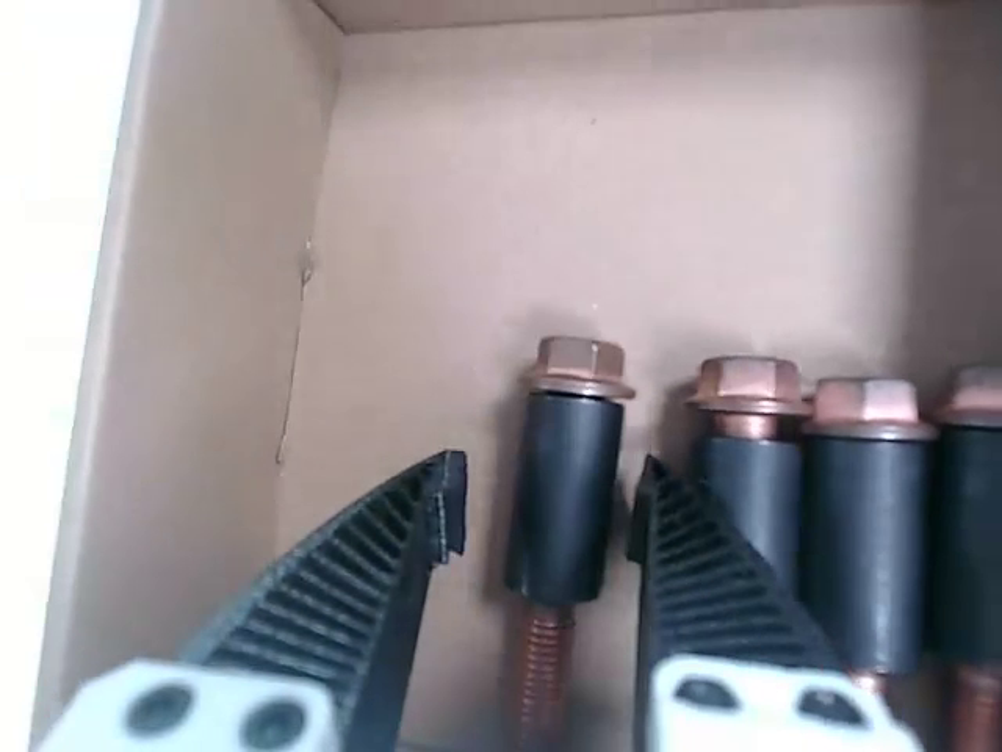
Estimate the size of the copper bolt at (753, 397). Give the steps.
True size ≈ 1.9 cm
Edges: (696, 392), (802, 402)
Size in the image = sqrt((802 - 696)^2 + (402 - 392)^2) = 106 px
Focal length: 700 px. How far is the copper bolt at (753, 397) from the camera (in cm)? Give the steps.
Distance from the camera = focal length * true size / size in the image = 700 * 1.9 / 106 = 12.5 cm
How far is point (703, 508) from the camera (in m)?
0.116
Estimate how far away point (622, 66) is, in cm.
16.7
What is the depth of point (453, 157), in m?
0.176
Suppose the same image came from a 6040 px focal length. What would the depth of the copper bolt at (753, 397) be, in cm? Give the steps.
Distance from the camera = focal length * true size / size in the image = 6040 * 1.9 / 106 = 108.3 cm
